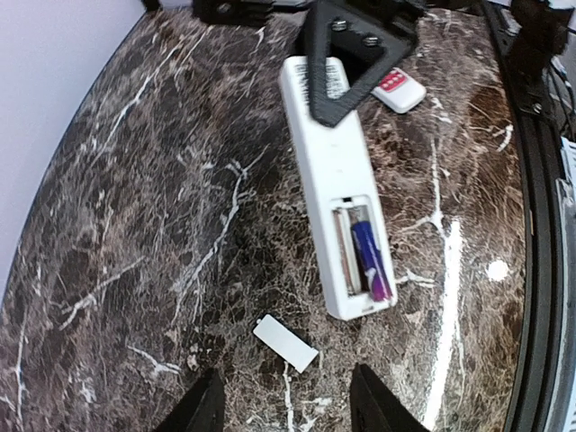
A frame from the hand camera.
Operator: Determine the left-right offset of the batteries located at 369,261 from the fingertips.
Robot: 41 millimetres to the right.
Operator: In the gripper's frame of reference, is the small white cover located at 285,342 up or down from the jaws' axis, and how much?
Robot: 132 millimetres down.
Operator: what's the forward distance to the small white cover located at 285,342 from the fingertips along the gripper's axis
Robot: 141 millimetres.
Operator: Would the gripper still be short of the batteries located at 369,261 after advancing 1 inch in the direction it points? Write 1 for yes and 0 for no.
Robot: 1
